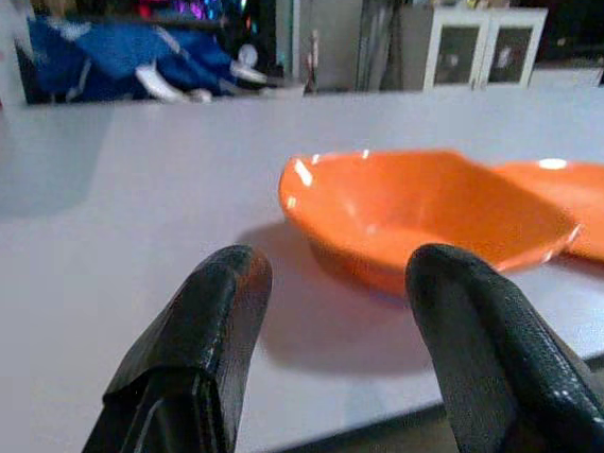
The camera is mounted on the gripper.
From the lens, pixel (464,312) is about 8 centimeters away.
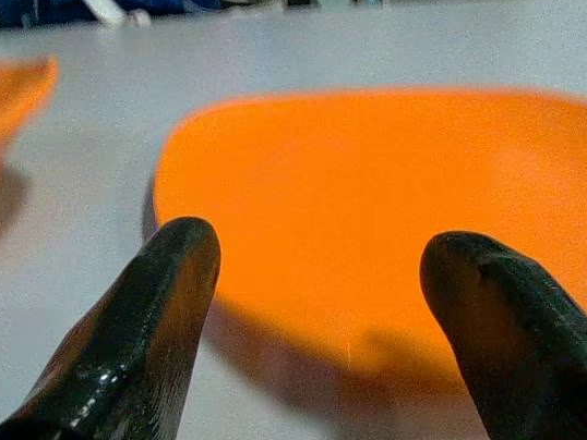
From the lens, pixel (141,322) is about 6 centimeters away.
